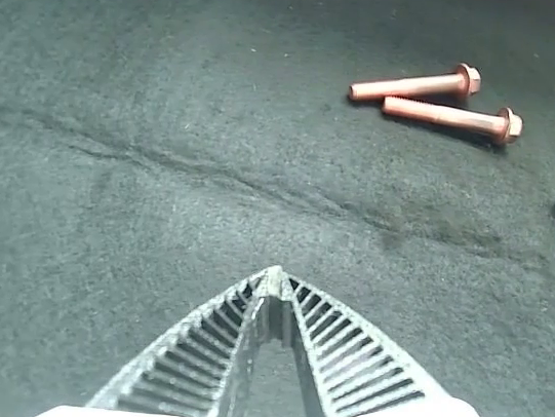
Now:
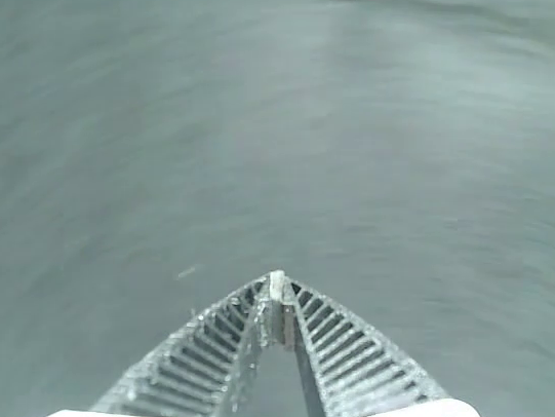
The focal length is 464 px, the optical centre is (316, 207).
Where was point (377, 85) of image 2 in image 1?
[133, 230]
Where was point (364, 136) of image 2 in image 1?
[119, 276]
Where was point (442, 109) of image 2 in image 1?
[193, 250]
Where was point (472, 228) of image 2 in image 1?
hidden
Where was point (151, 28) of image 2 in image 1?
out of view
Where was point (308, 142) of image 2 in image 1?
[60, 285]
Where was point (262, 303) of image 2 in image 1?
moved
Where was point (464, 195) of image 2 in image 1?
hidden
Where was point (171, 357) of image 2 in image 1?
on the gripper
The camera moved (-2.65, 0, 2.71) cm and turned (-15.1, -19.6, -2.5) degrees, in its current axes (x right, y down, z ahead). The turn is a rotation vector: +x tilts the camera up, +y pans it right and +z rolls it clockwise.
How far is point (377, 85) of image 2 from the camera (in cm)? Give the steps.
Match in image 1: (133, 230)
Lens distortion: small
Corrected for the turn = (133, 230) rotated by (15.1, 19.6, 2.5) degrees = (301, 103)
Shift in x = 301 − 377 = -76 px
Pixels from centre = 301 − 316 = -15 px
Depth = (focal length × move right − pixels from centre × move ahead) / shift = (464 × (-2.65) − (-15) × 2.71) / (-76) = (-1229.6 − (-40.65)) / (-76) = -1188.95 / (-76) = 15.6 cm
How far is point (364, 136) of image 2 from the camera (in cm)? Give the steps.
Match in image 1: (119, 276)
Lens distortion: small
Corrected for the turn = (119, 276) rotated by (15.1, 19.6, 2.5) degrees = (289, 147)
Shift in x = 289 − 364 = -75 px
Pixels from centre = 289 − 316 = -27 px
Depth = (focal length × move right − pixels from centre × move ahead) / shift = (464 × (-2.65) − (-27) × 2.71) / (-75) = (-1229.6 − (-73.17)) / (-75) = -1156.43 / (-75) = 15.4 cm
